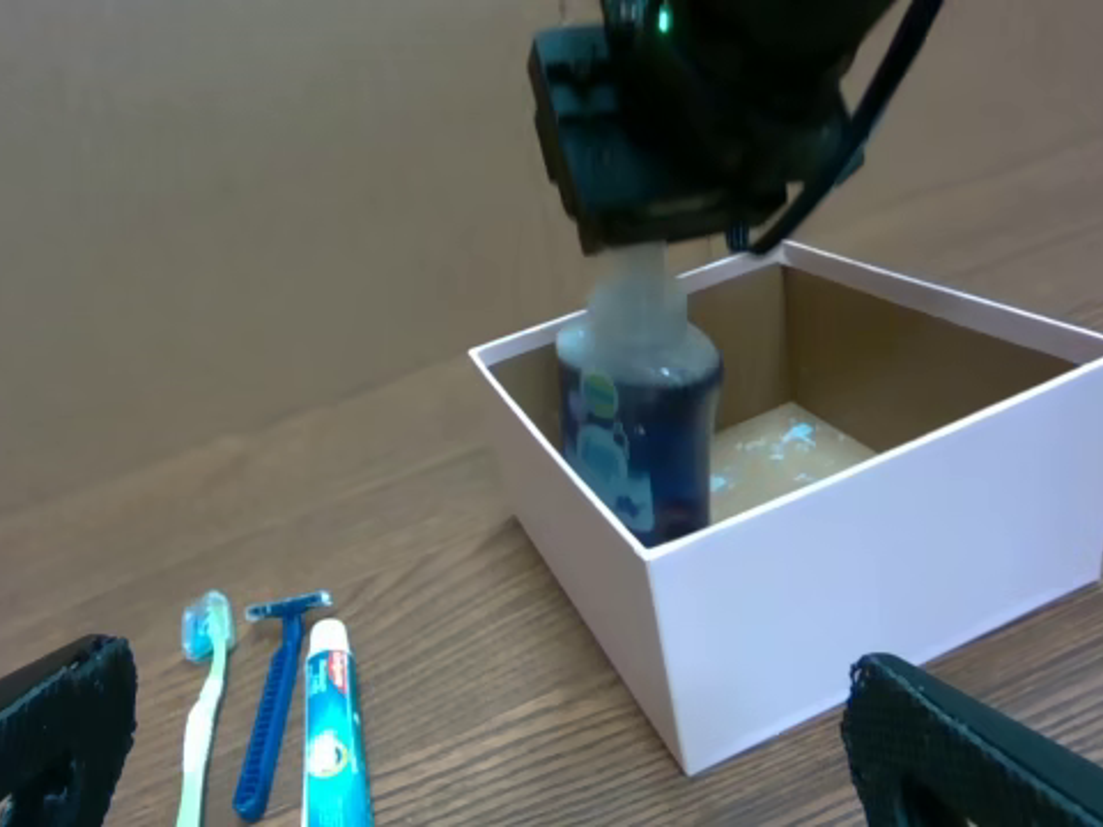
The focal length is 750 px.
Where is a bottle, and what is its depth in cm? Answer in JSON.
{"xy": [639, 364], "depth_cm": 29.1}
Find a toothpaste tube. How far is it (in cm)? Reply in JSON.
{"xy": [338, 761], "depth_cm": 28.1}
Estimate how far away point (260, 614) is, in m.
0.380
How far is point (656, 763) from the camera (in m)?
0.269
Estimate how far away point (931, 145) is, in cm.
67.7
